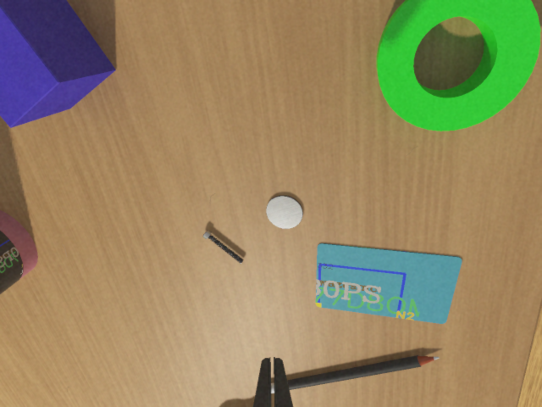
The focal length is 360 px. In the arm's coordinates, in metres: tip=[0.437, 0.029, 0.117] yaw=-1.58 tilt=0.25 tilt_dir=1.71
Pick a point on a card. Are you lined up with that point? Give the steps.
Card: at (386, 281)
Spot straight below the gripper: (308, 223)
Offset right in the image ≈ 0.052 m
Offset up in the image ≈ -0.037 m
Image right, in the arm's axes = (cos(yaw), sin(yaw)) = (cos(-1.58), sin(-1.58)) = (-0.009, -1.000)
Image up, in the arm's axes = (-sin(yaw), cos(yaw)) = (1.000, -0.009)
Move = offset right × image right + offset up × image up = 0.052 × (-0.009, -1.000) + (-0.037) × (1.000, -0.009) = (-0.037, -0.052) m
Target = tip + move = (0.437, 0.029) + (-0.037, -0.052) = (0.400, -0.023) m
Length of the move = √((-0.037)² + (-0.052)²) = 0.064 m
Lined up (within 0.02 m)? 0.064 ≥ 0.02, so no
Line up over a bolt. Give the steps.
Bolt: at (222, 246)
Spot straight below the gripper: (308, 223)
Offset right in the image ≈ -0.058 m
Offset up in the image ≈ -0.023 m
Image right, in the arm's axes = (cos(yaw), sin(yaw)) = (cos(-1.58), sin(-1.58)) = (-0.009, -1.000)
Image up, in the arm's axes = (-sin(yaw), cos(yaw)) = (1.000, -0.009)
Move = offset right × image right + offset up × image up = -0.058 × (-0.009, -1.000) + (-0.023) × (1.000, -0.009) = (-0.022, 0.058) m
Target = tip + move = (0.437, 0.029) + (-0.022, 0.058) = (0.415, 0.087) m
Length of the move = √((-0.022)² + 0.058²) = 0.062 m
Lined up already (within 0.02 m)? 0.062 ≥ 0.02, so no
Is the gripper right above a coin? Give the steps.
Coin: at (284, 211)
Spot straight below the gripper: (308, 223)
Offset right in the image ≈ -0.015 m
Offset up in the image ≈ 0.008 m
Image right, in the arm's axes = (cos(yaw), sin(yaw)) = (cos(-1.58), sin(-1.58)) = (-0.009, -1.000)
Image up, in the arm's axes = (-sin(yaw), cos(yaw)) = (1.000, -0.009)
Move = offset right × image right + offset up × image up = -0.015 × (-0.009, -1.000) + 0.008 × (1.000, -0.009) = (0.008, 0.015) m
Target = tip + move = (0.437, 0.029) + (0.008, 0.015) = (0.445, 0.044) m
Length of the move = √(0.008² + 0.015²) = 0.017 m
Lined up (within 0.02 m)? 0.017 < 0.02, so yes
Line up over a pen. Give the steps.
Pen: at (359, 371)
Spot straight below the gripper: (308, 223)
Offset right in the image ≈ 0.043 m
Offset up in the image ≈ -0.120 m
Image right, in the arm's axes = (cos(yaw), sin(yaw)) = (cos(-1.58), sin(-1.58)) = (-0.009, -1.000)
Image up, in the arm's axes = (-sin(yaw), cos(yaw)) = (1.000, -0.009)
Move = offset right × image right + offset up × image up = 0.043 × (-0.009, -1.000) + (-0.120) × (1.000, -0.009) = (-0.120, -0.042) m
Target = tip + move = (0.437, 0.029) + (-0.120, -0.042) = (0.317, -0.013) m
Length of the move = √((-0.120)² + (-0.042)²) = 0.127 m
Lined up already (within 0.02 m)? 0.127 ≥ 0.02, so no
